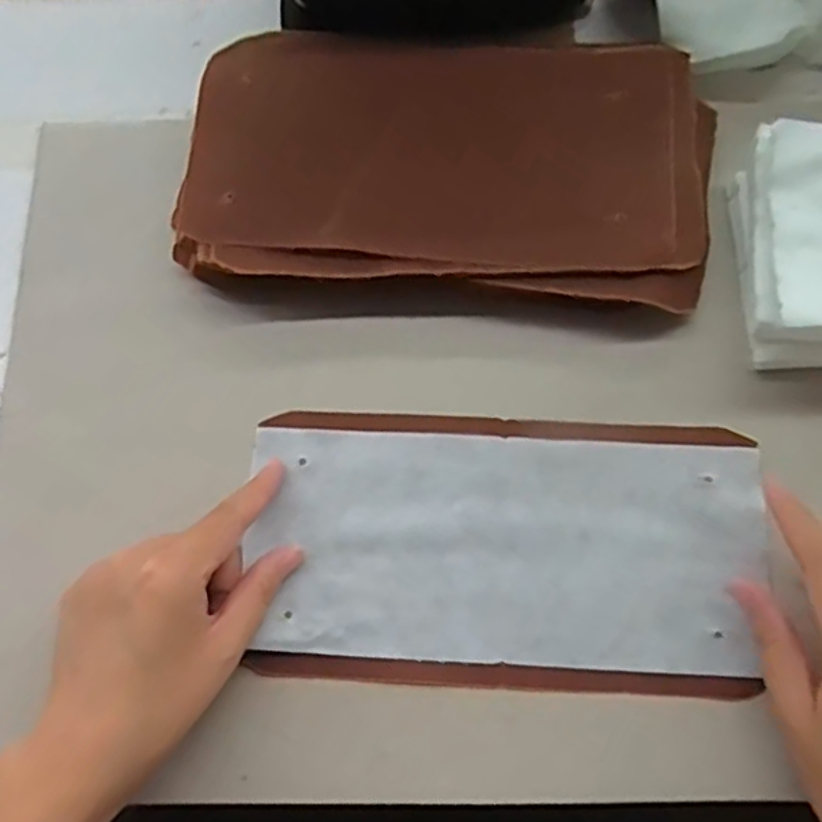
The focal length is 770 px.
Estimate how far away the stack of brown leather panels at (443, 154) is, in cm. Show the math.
Edges: (191, 137), (710, 178)
Actual size ≈ 28.4 cm
Size in pixels = √((710 − 191)² + (178 − 137)²) = 521 px
Depth = focal length × actual size / size in pixels = 770 × 28.4 / 521 = 42.0 cm
